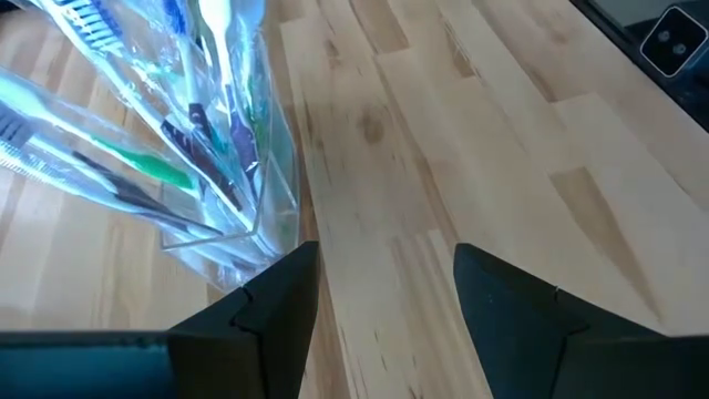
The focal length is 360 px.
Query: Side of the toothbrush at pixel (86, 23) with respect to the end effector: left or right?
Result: Left, judging by the image.
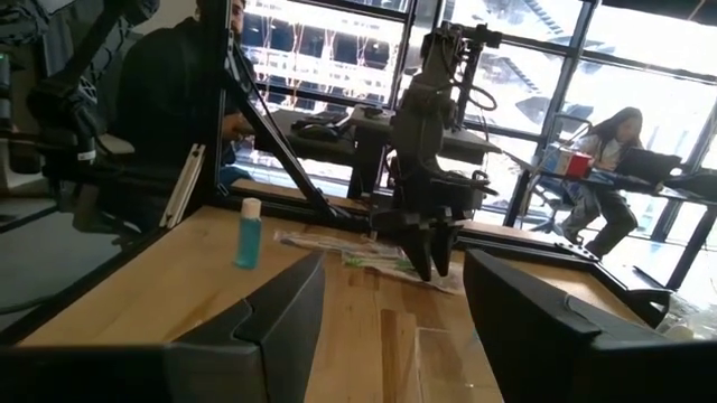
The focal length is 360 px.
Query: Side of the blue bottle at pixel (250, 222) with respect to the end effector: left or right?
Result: Left, judging by the image.
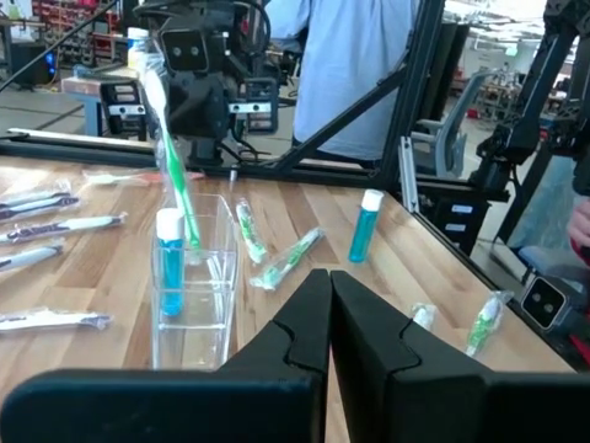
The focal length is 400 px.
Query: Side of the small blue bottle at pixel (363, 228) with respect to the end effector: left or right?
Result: Right, judging by the image.
